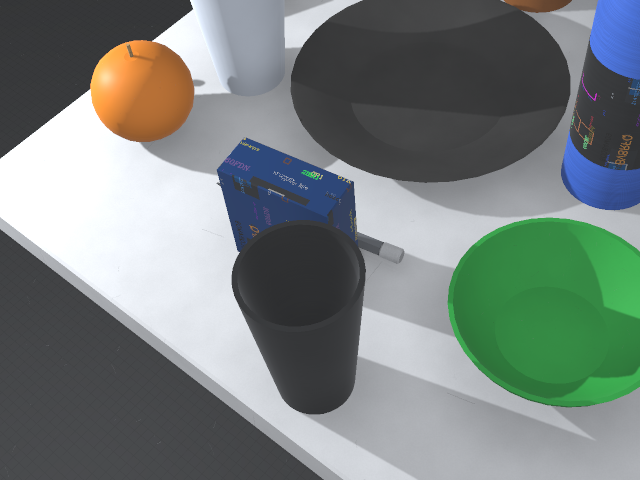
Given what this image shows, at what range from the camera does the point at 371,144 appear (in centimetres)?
61.6

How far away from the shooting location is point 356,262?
438 mm

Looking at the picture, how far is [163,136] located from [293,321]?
193 mm

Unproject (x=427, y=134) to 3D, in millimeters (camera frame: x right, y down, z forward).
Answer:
(76, -74, 623)

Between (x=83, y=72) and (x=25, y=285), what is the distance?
463 mm

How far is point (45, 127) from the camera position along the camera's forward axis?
2.171 feet

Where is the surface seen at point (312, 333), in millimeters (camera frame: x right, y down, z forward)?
(-4, 44, 416)

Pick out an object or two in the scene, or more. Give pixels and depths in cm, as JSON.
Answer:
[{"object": "cup", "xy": [304, 293], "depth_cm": 49.2}, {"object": "plate", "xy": [430, 87], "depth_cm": 65.0}]

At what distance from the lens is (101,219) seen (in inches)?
23.81

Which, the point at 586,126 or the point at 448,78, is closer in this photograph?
the point at 586,126

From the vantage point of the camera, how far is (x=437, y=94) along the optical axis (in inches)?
25.42

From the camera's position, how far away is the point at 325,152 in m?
0.626

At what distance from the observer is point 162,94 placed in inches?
23.57

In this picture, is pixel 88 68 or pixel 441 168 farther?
pixel 88 68

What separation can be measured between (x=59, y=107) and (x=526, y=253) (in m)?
1.202

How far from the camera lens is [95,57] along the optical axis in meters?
1.633

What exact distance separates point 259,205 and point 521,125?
0.678 ft

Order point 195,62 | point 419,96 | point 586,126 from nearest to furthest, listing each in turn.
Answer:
point 586,126, point 419,96, point 195,62
